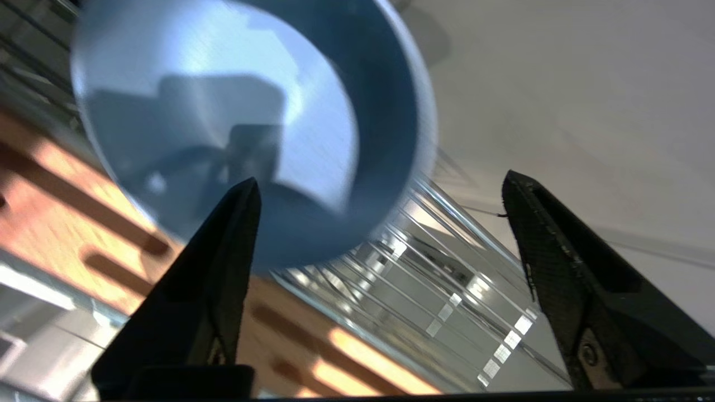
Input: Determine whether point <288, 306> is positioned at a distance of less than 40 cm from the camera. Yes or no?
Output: Yes.
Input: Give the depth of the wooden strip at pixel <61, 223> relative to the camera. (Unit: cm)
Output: That's 14.6 cm.
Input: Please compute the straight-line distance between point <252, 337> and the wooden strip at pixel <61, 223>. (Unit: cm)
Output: roughly 9.1 cm
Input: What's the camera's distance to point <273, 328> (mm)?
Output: The depth is 166 mm.
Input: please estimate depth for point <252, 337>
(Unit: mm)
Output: It's about 165 mm away.
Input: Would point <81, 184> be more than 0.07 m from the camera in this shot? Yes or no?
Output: Yes.
